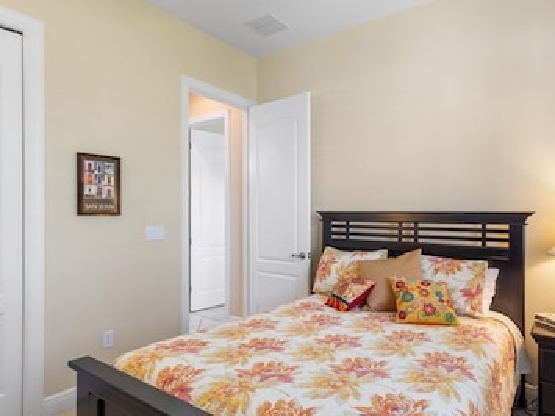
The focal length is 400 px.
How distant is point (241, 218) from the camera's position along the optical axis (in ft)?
14.4

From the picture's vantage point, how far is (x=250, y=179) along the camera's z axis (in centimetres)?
403

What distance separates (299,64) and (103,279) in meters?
2.62

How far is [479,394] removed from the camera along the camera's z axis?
1.46 metres

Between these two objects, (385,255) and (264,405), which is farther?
(385,255)

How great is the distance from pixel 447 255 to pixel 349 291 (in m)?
0.84

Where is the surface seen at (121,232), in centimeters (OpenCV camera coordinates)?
(-116, 19, 305)

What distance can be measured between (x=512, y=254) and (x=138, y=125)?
2.89 m

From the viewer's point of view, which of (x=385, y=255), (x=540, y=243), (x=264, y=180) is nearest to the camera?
(x=540, y=243)

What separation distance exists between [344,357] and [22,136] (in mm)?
2338

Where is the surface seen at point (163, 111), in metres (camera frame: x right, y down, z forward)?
(-0.91, -0.77, 3.36)

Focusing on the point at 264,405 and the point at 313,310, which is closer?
the point at 264,405

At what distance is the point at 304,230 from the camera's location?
3559mm

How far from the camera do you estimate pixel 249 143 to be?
13.4 feet

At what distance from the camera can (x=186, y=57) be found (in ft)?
11.8

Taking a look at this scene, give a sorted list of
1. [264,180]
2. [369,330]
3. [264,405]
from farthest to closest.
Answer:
[264,180] → [369,330] → [264,405]

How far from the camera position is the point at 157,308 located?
3.27 meters

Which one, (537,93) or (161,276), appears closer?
(537,93)

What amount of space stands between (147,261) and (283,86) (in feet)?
7.10

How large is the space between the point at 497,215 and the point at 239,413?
7.28ft

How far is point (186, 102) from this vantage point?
3.54 metres

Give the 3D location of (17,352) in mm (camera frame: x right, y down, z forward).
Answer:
(-1593, 904, 2524)

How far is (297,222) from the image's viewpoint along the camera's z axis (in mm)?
3586
